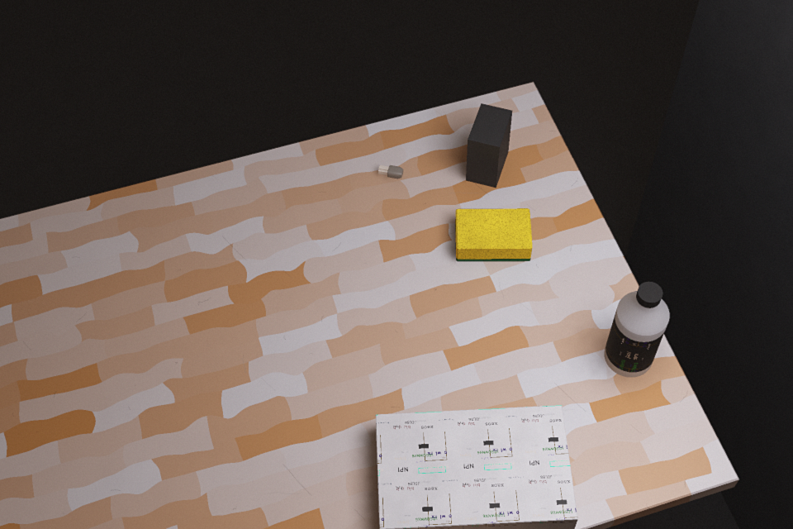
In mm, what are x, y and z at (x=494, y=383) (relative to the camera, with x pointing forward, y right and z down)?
(1383, 131, 159)

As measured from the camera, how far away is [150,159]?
2621 millimetres

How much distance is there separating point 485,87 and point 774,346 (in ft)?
4.051

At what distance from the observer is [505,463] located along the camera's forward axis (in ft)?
4.192

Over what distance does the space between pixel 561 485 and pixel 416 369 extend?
0.838 ft

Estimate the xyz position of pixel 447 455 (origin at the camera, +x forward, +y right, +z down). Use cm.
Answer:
(128.6, 6.3, 23.6)

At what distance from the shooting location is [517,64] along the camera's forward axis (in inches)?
108.74

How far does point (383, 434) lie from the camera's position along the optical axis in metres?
1.303

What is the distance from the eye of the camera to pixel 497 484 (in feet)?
4.144

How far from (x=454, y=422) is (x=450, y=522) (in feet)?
0.425

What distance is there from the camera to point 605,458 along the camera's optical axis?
1.322 metres

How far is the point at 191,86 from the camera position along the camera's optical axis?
2752 mm

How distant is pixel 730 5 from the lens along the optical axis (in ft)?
5.117

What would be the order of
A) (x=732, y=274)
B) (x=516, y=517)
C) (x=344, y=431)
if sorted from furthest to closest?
(x=732, y=274), (x=344, y=431), (x=516, y=517)

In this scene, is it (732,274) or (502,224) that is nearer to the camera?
(502,224)

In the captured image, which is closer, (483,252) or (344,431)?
(344,431)

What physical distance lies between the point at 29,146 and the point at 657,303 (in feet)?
6.273
